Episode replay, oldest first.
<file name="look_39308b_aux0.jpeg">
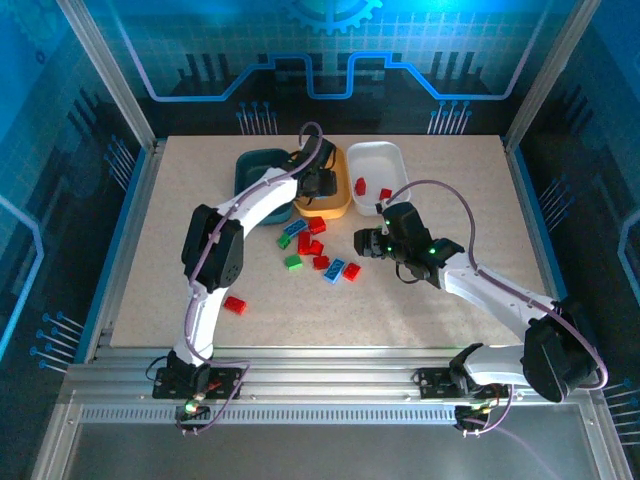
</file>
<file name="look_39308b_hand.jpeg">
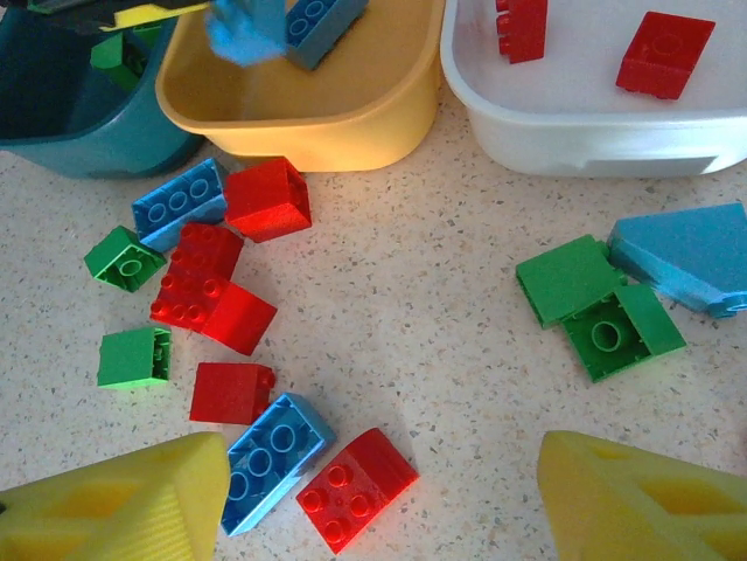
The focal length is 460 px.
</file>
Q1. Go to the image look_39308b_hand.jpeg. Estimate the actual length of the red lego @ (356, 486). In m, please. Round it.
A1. 0.05 m

